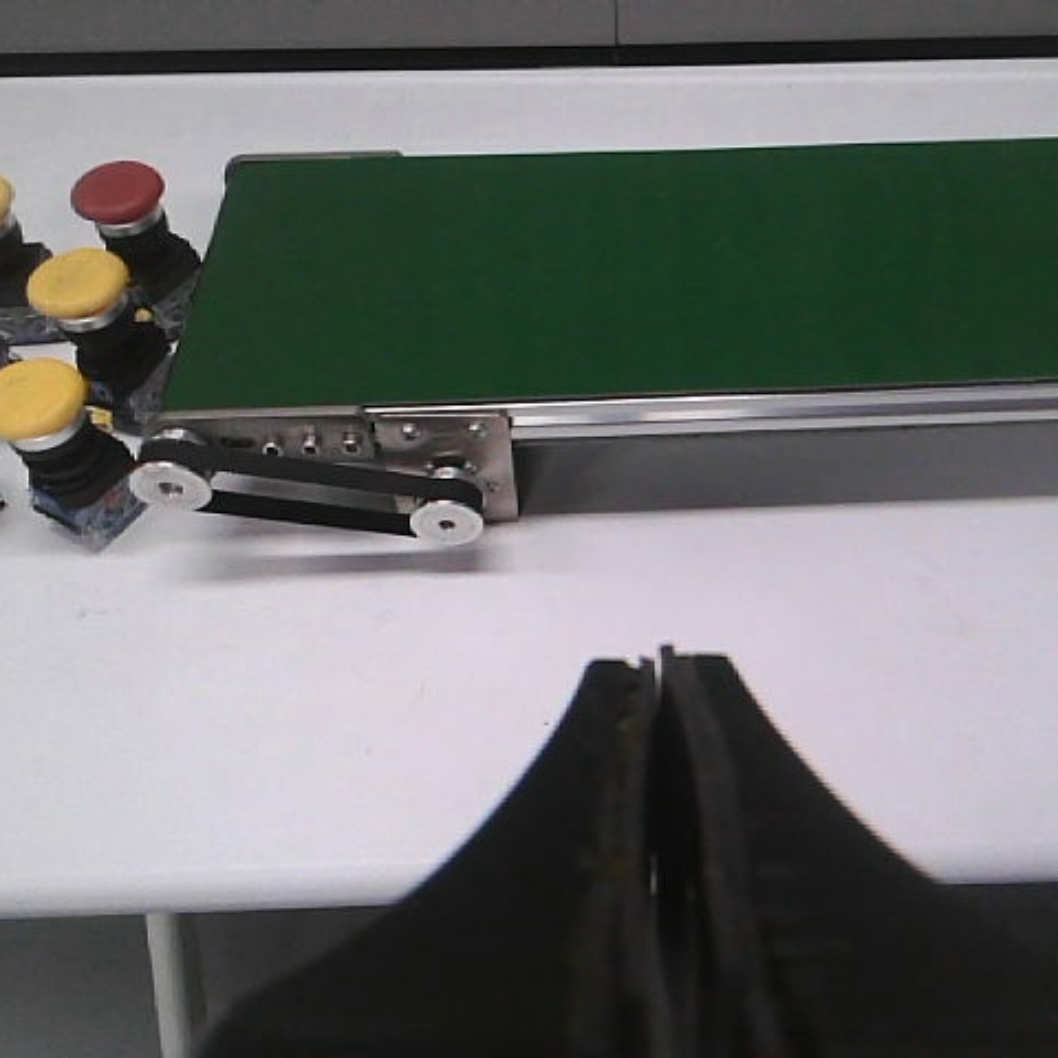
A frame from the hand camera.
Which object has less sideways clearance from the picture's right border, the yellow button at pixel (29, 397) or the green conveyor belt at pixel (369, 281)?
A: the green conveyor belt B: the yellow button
A

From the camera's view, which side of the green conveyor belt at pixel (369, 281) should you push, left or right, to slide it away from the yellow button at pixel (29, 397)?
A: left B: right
A

